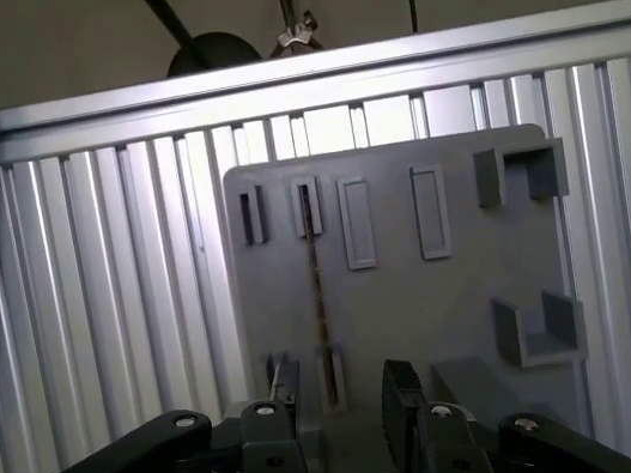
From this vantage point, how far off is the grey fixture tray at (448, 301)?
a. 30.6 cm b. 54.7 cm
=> a
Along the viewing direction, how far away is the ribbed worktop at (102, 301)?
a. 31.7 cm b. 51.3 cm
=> a
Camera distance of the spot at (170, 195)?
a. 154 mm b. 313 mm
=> b
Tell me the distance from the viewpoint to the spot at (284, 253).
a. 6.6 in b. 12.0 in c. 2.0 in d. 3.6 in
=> b
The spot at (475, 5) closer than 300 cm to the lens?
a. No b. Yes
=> b
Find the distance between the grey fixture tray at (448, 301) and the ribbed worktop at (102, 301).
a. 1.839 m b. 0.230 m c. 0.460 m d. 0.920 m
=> b
